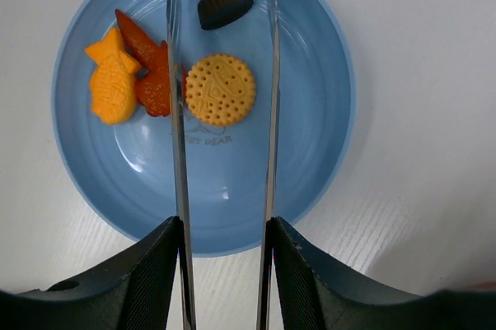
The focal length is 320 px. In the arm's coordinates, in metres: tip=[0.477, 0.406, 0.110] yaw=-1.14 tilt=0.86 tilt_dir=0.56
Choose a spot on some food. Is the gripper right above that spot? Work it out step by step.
Food: pixel (220, 81)
Where the gripper would land: (241, 204)
Offset right in the picture ~ -0.013 m
Offset up in the picture ~ 0.083 m
Picture right, in the arm's axes = (cos(yaw), sin(yaw)) = (cos(-1.14), sin(-1.14)) = (0.418, -0.909)
Picture up, in the arm's axes = (-sin(yaw), cos(yaw)) = (0.909, 0.418)
Move = offset right * picture right + offset up * picture up = -0.013 * (0.418, -0.909) + 0.083 * (0.909, 0.418) = (0.070, 0.047) m
Target = tip + move = (0.477, 0.406) + (0.070, 0.047) = (0.547, 0.453) m
Length of the move = sqrt(0.070**2 + 0.047**2) = 0.084 m
Lined up (within 0.02 m)? 0.084 >= 0.02, so no
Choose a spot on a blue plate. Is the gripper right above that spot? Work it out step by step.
Blue plate: pixel (119, 166)
Where the gripper would land: (241, 204)
Offset right in the picture ~ -0.090 m
Offset up in the picture ~ 0.026 m
Picture right, in the arm's axes = (cos(yaw), sin(yaw)) = (cos(-1.14), sin(-1.14)) = (0.418, -0.909)
Picture up, in the arm's axes = (-sin(yaw), cos(yaw)) = (0.909, 0.418)
Move = offset right * picture right + offset up * picture up = -0.090 * (0.418, -0.909) + 0.026 * (0.909, 0.418) = (-0.014, 0.093) m
Target = tip + move = (0.477, 0.406) + (-0.014, 0.093) = (0.463, 0.499) m
Length of the move = sqrt((-0.014)**2 + 0.093**2) = 0.094 m
Lined up (within 0.02 m)? 0.094 >= 0.02, so no
